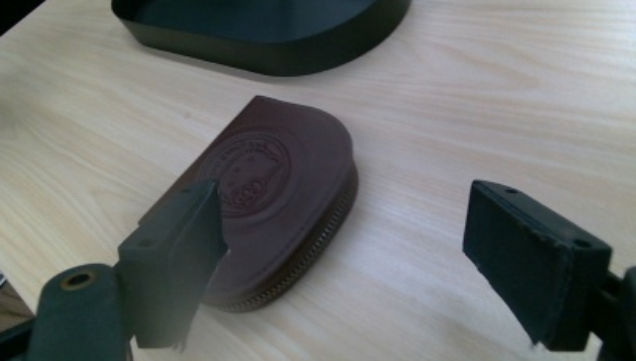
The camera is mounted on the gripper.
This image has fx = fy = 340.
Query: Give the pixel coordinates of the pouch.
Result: (279,184)
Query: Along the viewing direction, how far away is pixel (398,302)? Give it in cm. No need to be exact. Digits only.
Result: 15
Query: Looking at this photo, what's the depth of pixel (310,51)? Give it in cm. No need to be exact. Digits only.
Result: 22
